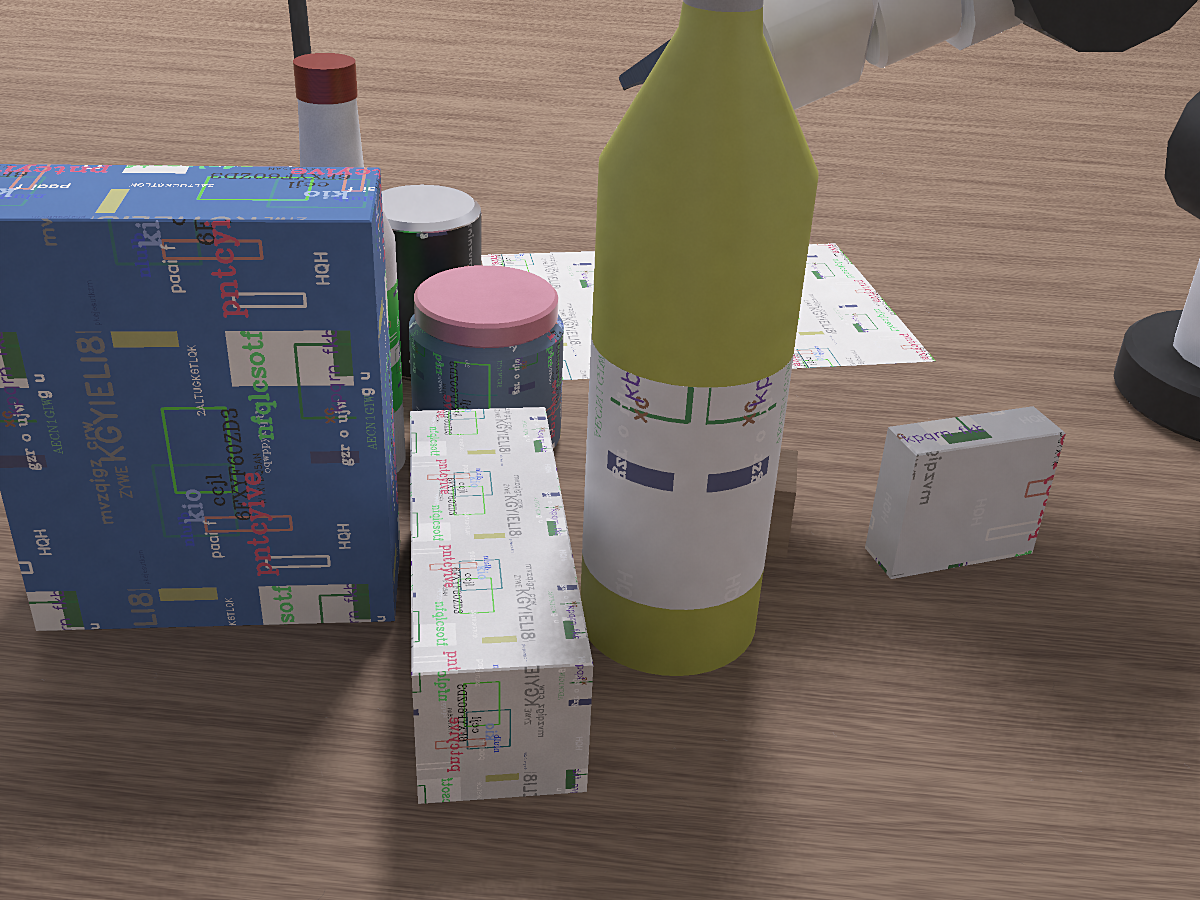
Input: In terms of distance from the camera, does pixel [576, 357] exceed the bottle at [692, 345]? Write 1 for yes and 0 for no.
Output: 1
Input: depth of the jar at [487, 342]
Tell me briefly.
Output: Seen from the camera, the jar at [487, 342] lies at a depth of 67.7 centimetres.
Input: Compute the depth difference, pixel [850, 108] minus the box at [494, 611]. Tell me briefly.
Output: Compared with the box at [494, 611], pixel [850, 108] is farther from the lens by 86.8 centimetres.
Input: How far away does pixel [142, 155] sit from the point where this was shot? Tell me briefly.
Output: Along the camera's viewing axis, pixel [142, 155] is 115.5 centimetres out.
